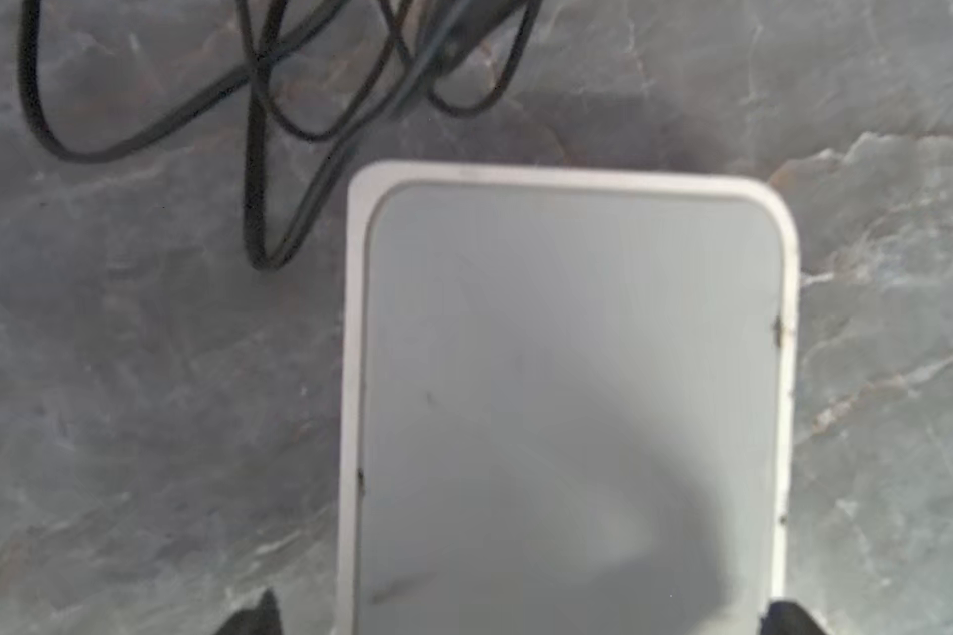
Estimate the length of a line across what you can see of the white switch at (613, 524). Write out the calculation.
Actual size ~ 7.0 cm
Edge pixels: (339, 517), (786, 529)
Size in pixels = sqrt((786 - 339)**2 + (529 - 517)**2) = 447 px
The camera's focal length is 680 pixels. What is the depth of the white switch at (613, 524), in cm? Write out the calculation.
Depth = focal length * actual size / size in pixels = 680 * 7.0 / 447 = 10.6 cm
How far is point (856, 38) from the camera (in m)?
0.128
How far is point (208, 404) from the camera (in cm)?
12.1
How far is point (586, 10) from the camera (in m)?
0.124
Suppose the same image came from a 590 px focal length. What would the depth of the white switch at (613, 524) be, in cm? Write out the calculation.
Depth = focal length * actual size / size in pixels = 590 * 7.0 / 447 = 9.2 cm
